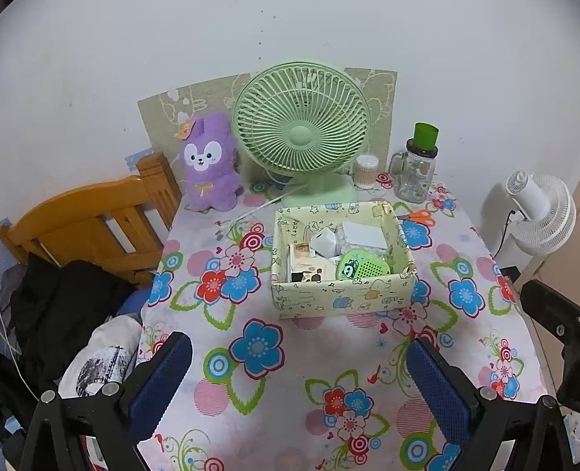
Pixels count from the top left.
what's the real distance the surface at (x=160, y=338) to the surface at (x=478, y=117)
926 mm
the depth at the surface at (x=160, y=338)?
377 mm
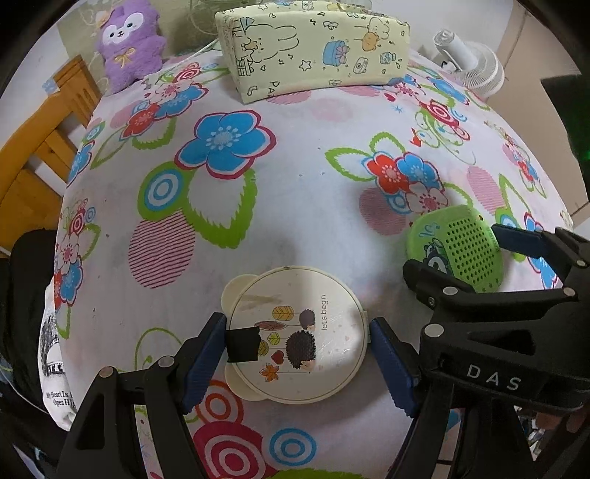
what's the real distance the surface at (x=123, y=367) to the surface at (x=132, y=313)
40 mm
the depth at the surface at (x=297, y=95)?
193 mm
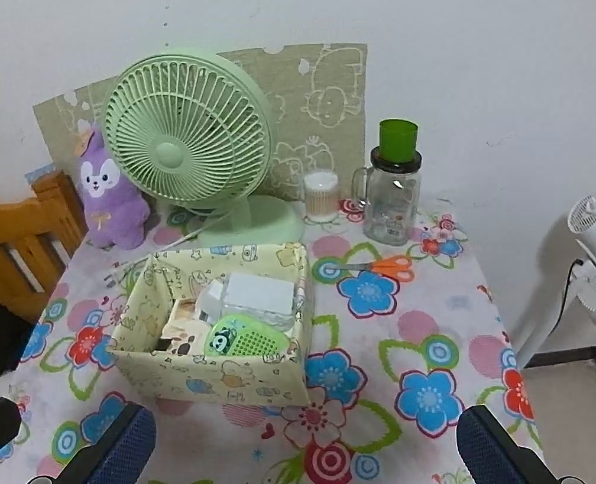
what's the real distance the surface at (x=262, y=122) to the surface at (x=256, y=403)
298 mm
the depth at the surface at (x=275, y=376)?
308 mm
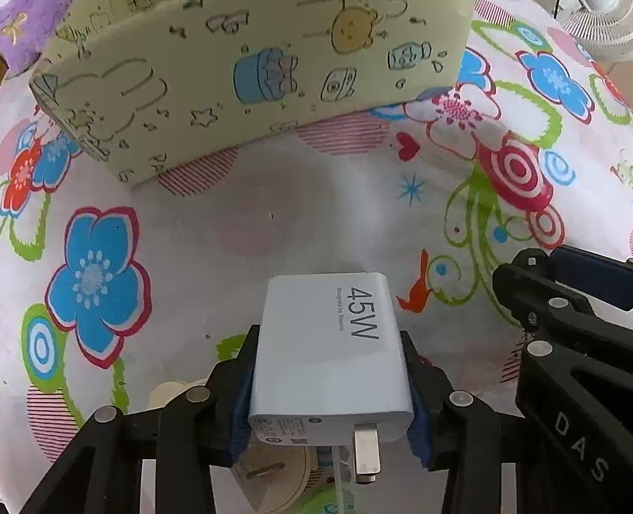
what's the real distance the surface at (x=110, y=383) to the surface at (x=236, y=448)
117 mm
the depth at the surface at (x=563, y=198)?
155 mm
